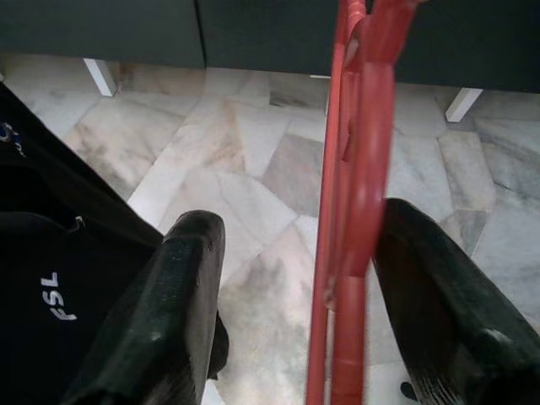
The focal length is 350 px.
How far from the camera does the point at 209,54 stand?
0.834m

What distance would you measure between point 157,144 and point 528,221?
41.82 inches

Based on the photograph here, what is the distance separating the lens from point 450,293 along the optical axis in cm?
6.1

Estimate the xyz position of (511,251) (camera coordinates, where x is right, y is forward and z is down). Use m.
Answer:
(0.623, 0.892, 0.131)

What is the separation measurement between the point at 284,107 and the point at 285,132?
0.101 metres

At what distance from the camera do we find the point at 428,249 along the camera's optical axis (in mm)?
72

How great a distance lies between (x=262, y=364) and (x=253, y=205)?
389 millimetres

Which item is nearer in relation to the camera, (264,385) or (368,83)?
(368,83)

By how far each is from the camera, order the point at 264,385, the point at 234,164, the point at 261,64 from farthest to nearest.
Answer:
the point at 234,164, the point at 261,64, the point at 264,385

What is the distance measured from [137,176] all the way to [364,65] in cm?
96.6

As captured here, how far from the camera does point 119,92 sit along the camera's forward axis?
3.568 feet

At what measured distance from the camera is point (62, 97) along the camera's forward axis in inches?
42.22

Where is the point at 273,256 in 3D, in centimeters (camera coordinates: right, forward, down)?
(0.1, 86.1, 13.9)

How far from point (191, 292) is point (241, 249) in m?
0.815

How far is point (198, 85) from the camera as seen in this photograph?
1116mm

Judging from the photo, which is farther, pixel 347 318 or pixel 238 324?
pixel 238 324

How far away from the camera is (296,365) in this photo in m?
0.753

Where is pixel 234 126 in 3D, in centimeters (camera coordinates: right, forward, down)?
(-12.0, 104.3, -22.7)

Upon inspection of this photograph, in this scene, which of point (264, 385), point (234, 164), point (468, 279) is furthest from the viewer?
point (234, 164)

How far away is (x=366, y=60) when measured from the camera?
0.225ft

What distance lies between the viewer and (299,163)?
0.995 metres

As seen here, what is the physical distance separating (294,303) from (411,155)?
22.17 inches
